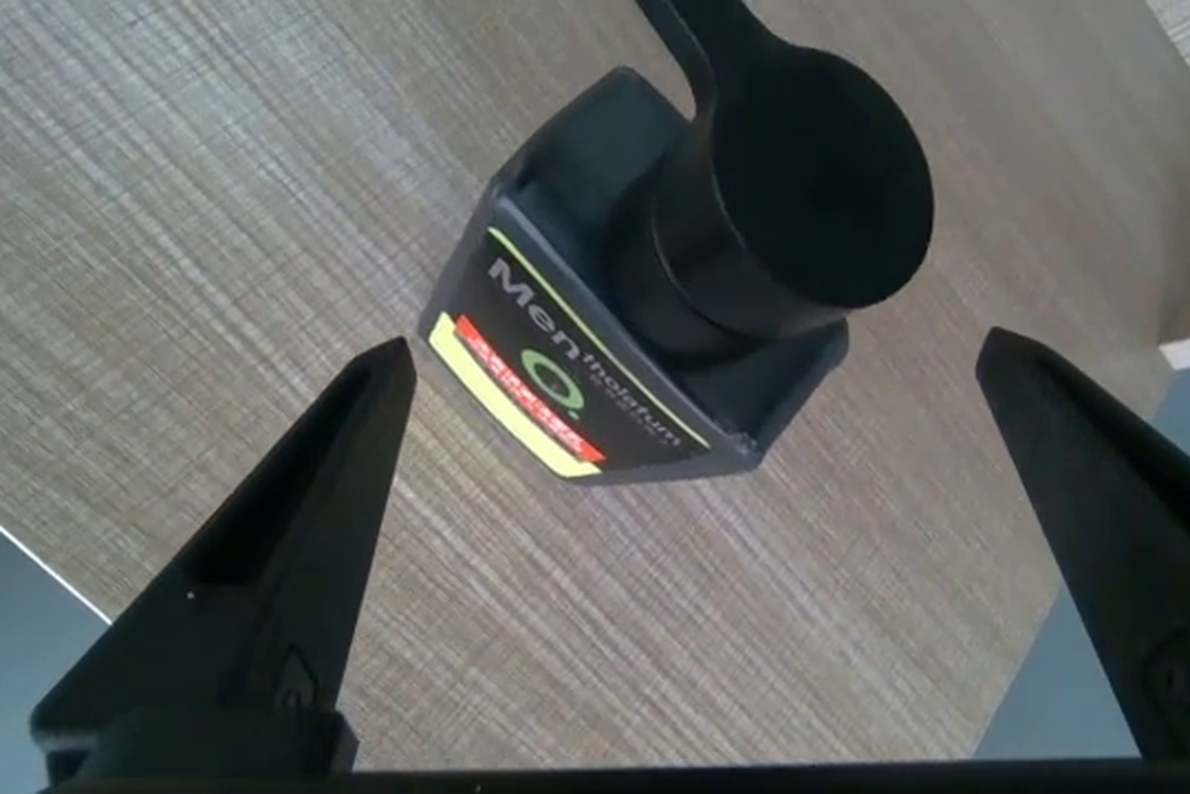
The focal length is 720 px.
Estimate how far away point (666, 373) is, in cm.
11.3
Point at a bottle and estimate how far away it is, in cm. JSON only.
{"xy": [679, 243], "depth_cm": 9.1}
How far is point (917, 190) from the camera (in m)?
0.089
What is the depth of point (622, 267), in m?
0.106
